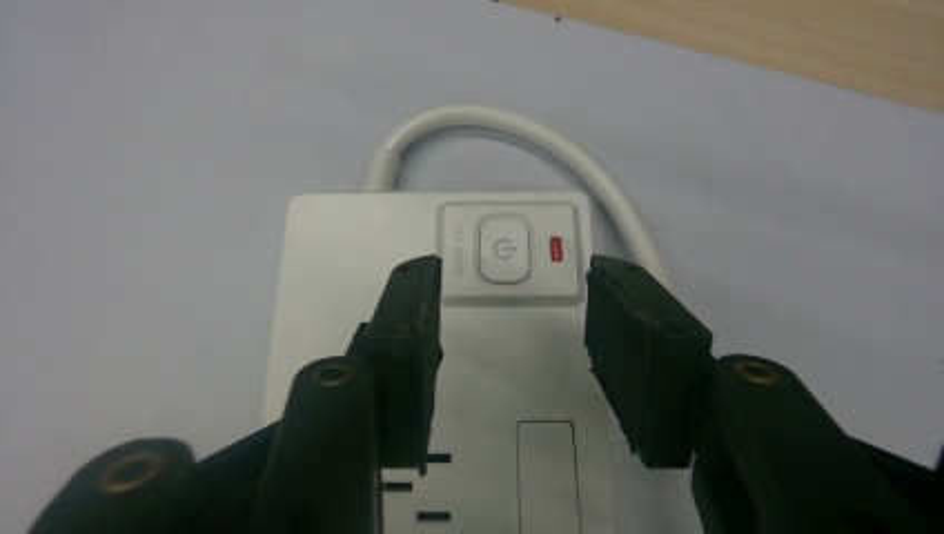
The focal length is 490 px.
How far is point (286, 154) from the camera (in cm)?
16.7
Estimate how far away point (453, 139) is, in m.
0.166
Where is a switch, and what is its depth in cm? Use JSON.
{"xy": [502, 230], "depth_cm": 12.8}
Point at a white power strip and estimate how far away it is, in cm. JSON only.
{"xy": [515, 479], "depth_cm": 11.1}
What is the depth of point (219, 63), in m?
0.179
